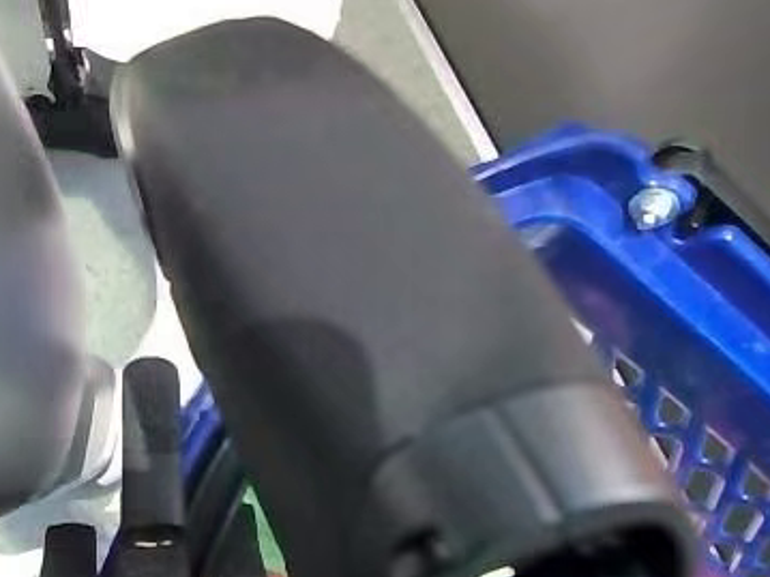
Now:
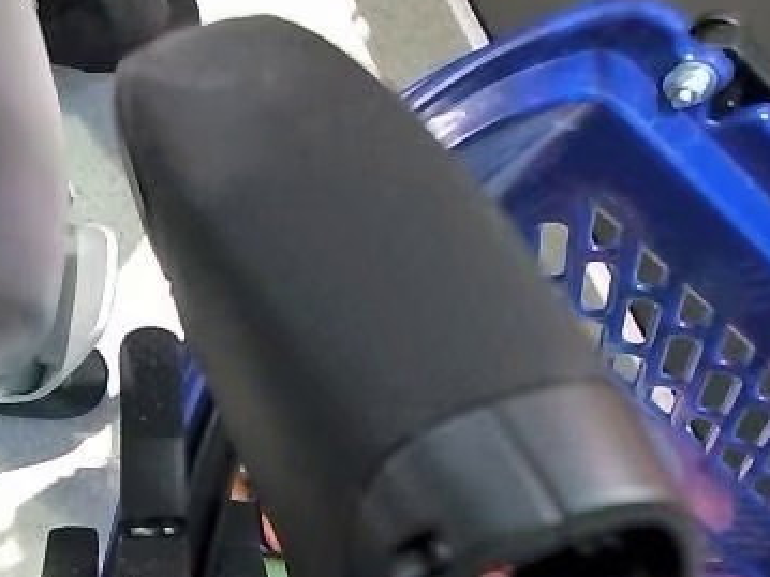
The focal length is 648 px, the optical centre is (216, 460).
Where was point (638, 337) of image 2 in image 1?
hidden
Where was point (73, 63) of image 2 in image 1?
[87, 148]
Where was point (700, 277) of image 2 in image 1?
[675, 381]
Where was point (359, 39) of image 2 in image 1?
hidden
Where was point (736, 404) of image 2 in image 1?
[721, 500]
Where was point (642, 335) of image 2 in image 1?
hidden
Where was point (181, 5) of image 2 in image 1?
hidden
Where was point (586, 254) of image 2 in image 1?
hidden
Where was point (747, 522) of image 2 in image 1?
out of view
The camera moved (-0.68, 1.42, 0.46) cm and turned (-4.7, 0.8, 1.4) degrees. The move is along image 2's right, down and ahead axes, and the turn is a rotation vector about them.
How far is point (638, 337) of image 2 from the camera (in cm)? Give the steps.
In image 1: hidden, so can't triangulate
Depth by eye ≈ 29.8 cm
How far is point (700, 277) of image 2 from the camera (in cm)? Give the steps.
In image 1: (675, 381)
Lens distortion: small
Corrected for the turn = (675, 381) rotated by (4.7, -0.8, -1.4) degrees = (665, 316)
Disparity in y = 316 − 277 = 39 px
Pixels from centre = 316 − 460 = -144 px
Depth = (focal length × move down − pixels from centre × move ahead) ÷ disparity = (648 × 1.42 − (-144) × 0.46) ÷ 39 = (920.16 − (-66.24)) ÷ 39 = 986.4 ÷ 39 = 25.3 cm
